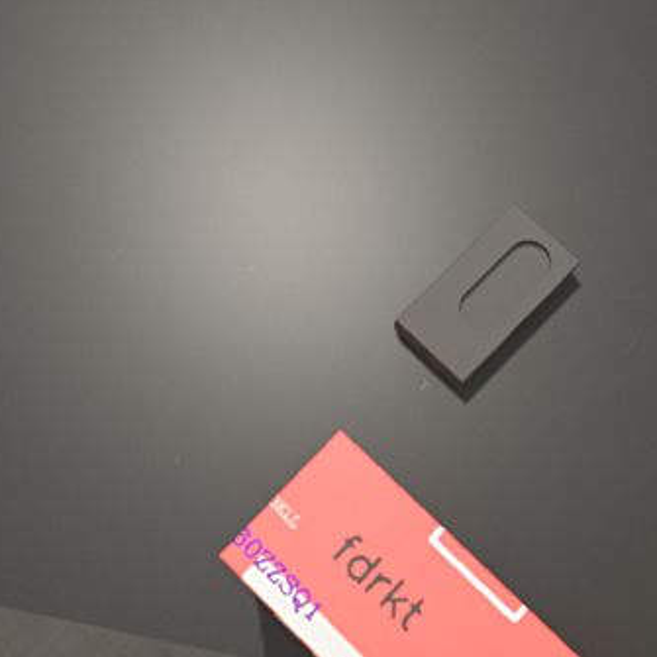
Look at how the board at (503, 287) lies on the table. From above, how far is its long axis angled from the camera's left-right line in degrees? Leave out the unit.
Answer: 45
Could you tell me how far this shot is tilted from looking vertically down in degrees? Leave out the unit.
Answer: 16
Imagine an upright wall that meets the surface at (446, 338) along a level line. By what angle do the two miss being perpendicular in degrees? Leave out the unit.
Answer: 0
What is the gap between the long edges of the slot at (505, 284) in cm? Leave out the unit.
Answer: 2
